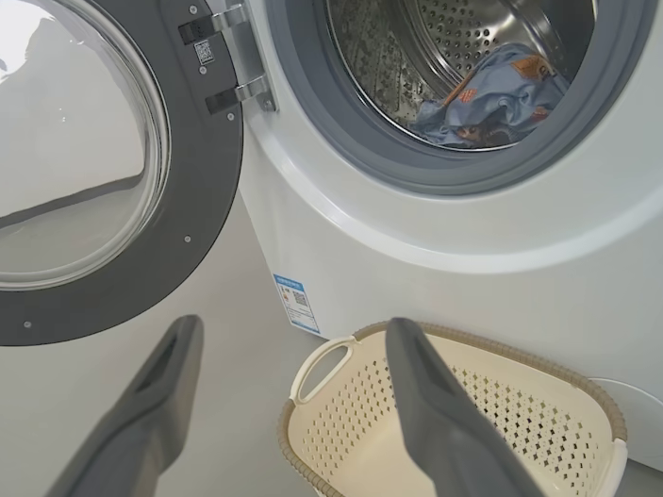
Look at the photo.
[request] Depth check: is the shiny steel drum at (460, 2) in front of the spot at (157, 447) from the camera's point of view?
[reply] nope
